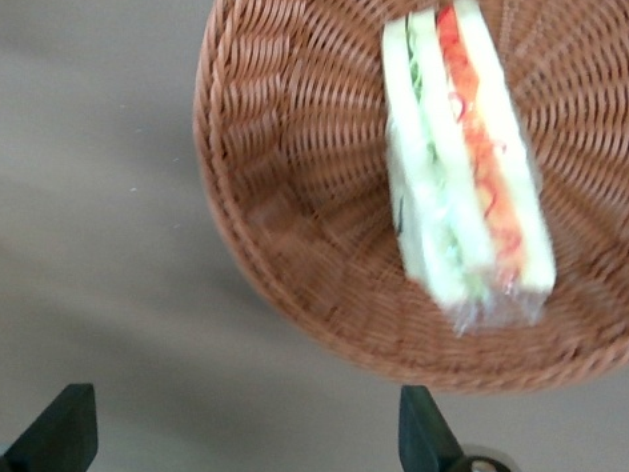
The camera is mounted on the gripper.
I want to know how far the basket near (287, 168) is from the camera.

12.0 inches

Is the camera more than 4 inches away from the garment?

No garment in view, so I can't say.

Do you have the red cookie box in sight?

Nope

